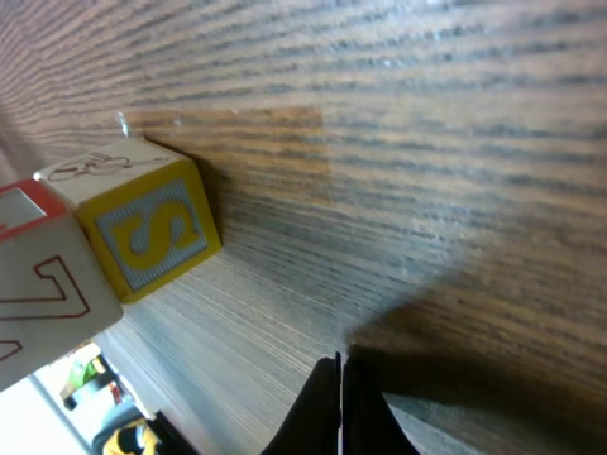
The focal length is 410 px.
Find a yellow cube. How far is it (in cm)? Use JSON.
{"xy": [130, 188], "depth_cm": 9.3}
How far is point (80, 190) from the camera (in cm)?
9.2
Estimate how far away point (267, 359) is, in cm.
13.6
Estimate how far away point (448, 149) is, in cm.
5.2
